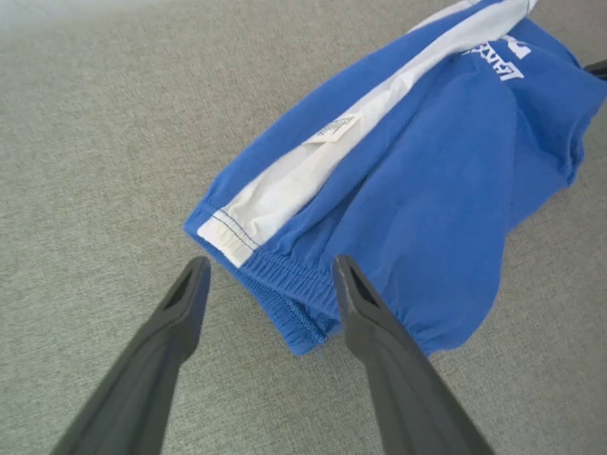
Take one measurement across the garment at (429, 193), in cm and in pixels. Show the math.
Actual size ≈ 15.3 cm
Edges: (329, 80), (500, 273)
Size in pixels = √((500 − 329)² + (273 − 80)²) = 258 px
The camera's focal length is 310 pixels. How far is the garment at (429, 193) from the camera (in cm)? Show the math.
Distance = focal length × actual size / size in pixels = 310 × 15.3 / 258 = 18.4 cm
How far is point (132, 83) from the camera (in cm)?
20.9
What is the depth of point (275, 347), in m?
0.176
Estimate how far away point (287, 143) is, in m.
0.180
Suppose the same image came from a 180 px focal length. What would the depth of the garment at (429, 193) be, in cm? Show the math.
Distance = focal length × actual size / size in pixels = 180 × 15.3 / 258 = 10.7 cm
